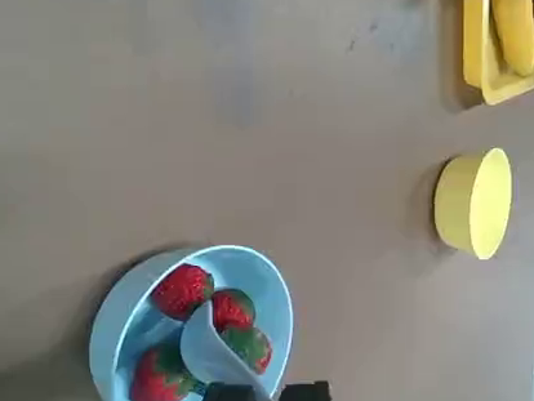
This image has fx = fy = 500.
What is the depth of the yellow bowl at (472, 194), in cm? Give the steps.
Real size ≈ 10.1 cm
Edge pixels: (472, 154), (472, 253)
Apparent size = 253 − 154 = 99 px
Distance = focal length × real size ÷ apparent size = 500 × 10.1 ÷ 99 = 51.0 cm
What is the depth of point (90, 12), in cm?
23.2
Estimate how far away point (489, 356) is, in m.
0.76
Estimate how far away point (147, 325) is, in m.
0.28
